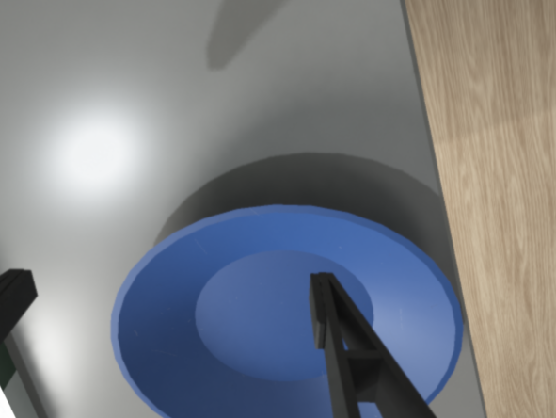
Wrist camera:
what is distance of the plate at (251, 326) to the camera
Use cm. 19.7 cm
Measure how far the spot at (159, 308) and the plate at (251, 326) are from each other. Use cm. 4.3 cm
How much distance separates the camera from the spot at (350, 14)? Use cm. 13.4 cm
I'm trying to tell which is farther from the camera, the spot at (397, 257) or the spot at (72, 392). the spot at (72, 392)
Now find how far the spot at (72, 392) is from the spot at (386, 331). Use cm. 16.6 cm
